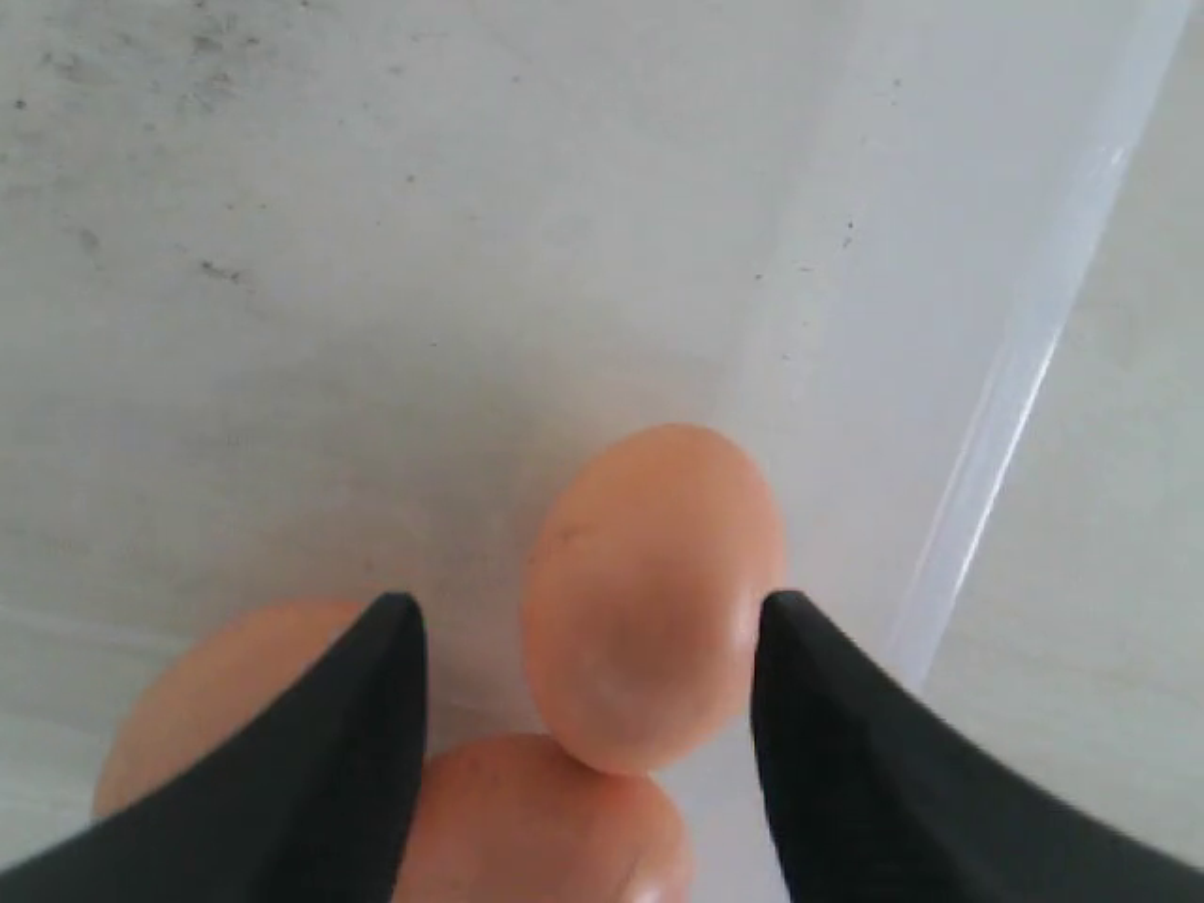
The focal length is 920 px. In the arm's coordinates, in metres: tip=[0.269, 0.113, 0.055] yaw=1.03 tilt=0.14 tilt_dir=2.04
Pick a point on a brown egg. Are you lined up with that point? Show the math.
Brown egg: at (659, 555)
Going straight down, the gripper lands at: (585, 602)
Error right in the picture ≈ 0.010 m
Error up in the picture ≈ 0.006 m
Picture right, in the arm's axes = (cos(yaw), sin(yaw)) = (cos(1.03), sin(1.03)) = (0.515, 0.857)
Picture up, in the arm's axes = (-sin(yaw), cos(yaw)) = (-0.857, 0.515)
Move = error right × picture right + error up × picture up = 0.010 × (0.515, 0.857) + 0.006 × (-0.857, 0.515) = (0.000, 0.012) m
Target = tip + move = (0.269, 0.113) + (0.000, 0.012) = (0.269, 0.125) m
Length of the move = √(0.000² + 0.012²) = 0.012 m
Lined up (within 0.02 m)? 0.012 < 0.02, so yes
